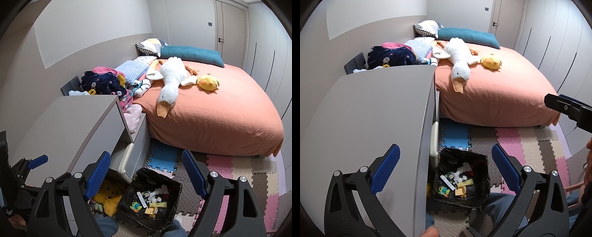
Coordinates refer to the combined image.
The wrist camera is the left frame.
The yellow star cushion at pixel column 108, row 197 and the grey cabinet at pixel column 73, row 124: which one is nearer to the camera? the grey cabinet
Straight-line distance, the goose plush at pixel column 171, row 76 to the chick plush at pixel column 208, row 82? 13.0 inches
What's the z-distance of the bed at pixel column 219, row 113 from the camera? 27.1 inches
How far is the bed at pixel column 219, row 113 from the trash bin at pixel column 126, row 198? 35.0 inches
